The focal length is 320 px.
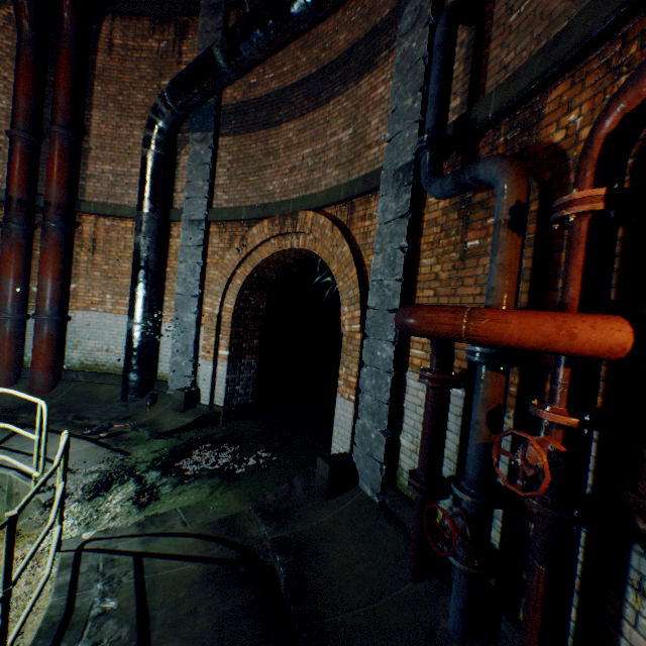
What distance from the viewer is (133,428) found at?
6.51 m

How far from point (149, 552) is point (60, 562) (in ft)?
2.65

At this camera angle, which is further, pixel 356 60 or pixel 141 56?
pixel 141 56

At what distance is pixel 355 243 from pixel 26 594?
7.50 m

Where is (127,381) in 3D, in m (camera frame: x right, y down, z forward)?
(-4.57, 1.36, 7.55)

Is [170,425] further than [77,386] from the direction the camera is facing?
No

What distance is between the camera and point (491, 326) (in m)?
1.74

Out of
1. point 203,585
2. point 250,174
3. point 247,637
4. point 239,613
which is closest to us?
point 247,637

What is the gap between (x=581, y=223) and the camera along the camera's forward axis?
1756mm

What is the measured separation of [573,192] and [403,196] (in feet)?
8.17

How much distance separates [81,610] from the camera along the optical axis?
9.09 feet

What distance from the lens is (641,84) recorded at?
1.46m

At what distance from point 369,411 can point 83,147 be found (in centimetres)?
942

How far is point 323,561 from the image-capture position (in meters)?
3.40

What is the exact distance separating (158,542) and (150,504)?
129 cm

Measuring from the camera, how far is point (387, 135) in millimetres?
4445

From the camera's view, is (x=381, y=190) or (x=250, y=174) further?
(x=250, y=174)

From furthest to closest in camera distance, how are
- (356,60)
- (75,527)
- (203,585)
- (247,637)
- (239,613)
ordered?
(356,60) → (75,527) → (203,585) → (239,613) → (247,637)

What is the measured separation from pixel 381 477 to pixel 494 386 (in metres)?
2.26

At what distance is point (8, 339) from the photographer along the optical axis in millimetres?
7469

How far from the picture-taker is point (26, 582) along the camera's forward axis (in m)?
5.02

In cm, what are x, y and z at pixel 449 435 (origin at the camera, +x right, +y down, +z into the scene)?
(128, 114, 326)

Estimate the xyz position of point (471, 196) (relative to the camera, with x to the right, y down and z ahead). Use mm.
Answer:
(1501, -1277, 3256)
